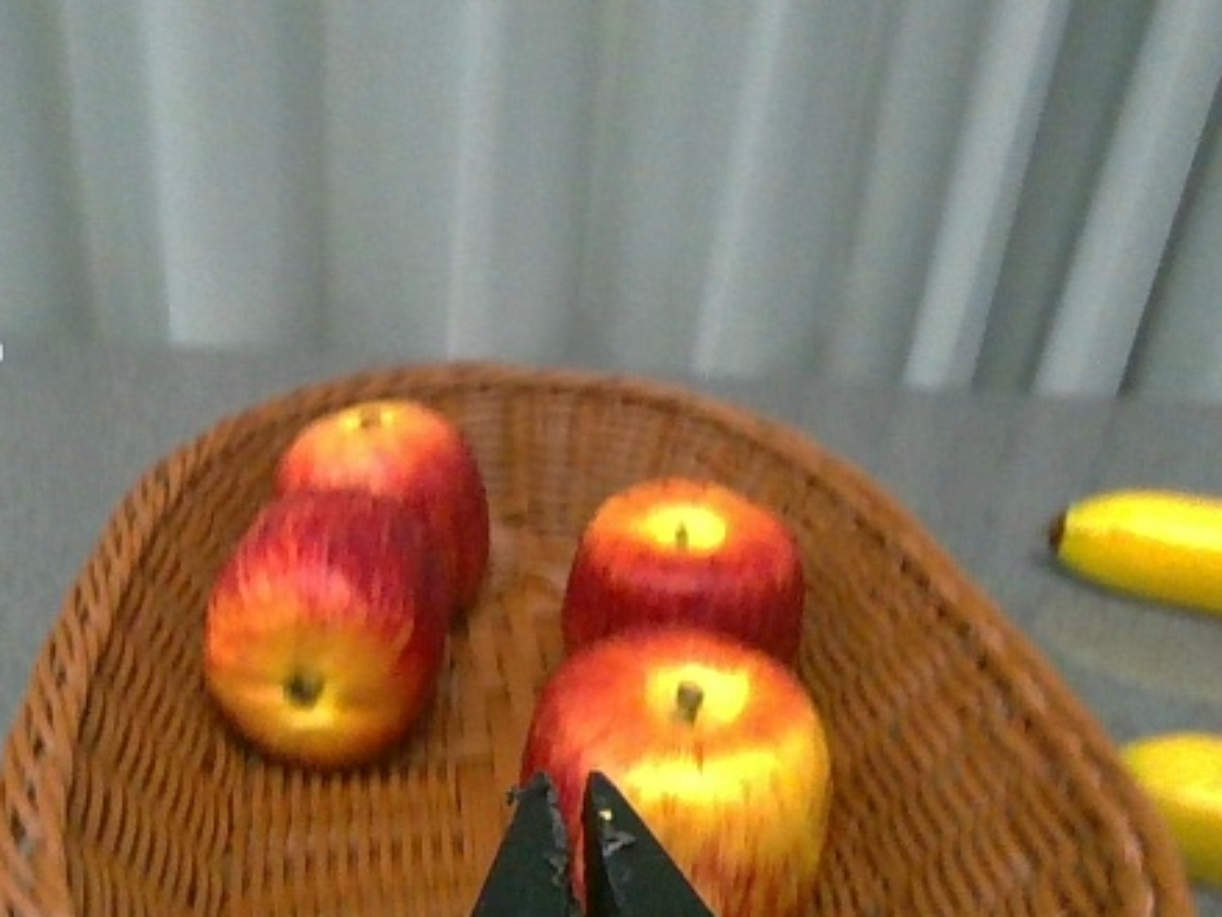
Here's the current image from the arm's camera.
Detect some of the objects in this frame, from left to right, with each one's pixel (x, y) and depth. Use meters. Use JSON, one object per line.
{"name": "red apple", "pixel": [329, 618], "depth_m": 0.276}
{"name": "red apple", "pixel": [412, 454], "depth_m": 0.338}
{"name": "red apple", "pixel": [673, 551], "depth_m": 0.297}

